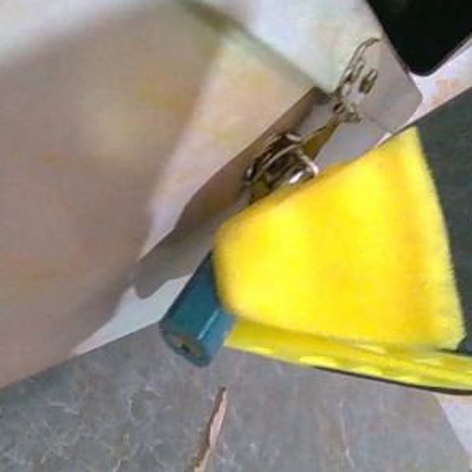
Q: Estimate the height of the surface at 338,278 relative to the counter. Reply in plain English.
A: It's 11.3 cm up.
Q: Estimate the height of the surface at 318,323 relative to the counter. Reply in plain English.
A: It's 10.7 cm up.
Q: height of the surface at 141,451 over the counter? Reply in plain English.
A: It's 0.0 cm up.
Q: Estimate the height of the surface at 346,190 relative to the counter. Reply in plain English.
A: Its height is 12.1 cm.
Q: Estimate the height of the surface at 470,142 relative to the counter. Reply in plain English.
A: Its height is 14.0 cm.
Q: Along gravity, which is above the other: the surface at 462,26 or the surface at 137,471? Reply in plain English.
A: The surface at 462,26 is higher.
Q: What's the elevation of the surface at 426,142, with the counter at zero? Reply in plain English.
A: Its height is 13.4 cm.
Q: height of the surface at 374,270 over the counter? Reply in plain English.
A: It's 11.9 cm up.
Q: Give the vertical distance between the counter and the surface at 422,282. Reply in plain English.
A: Its height is 12.4 cm.
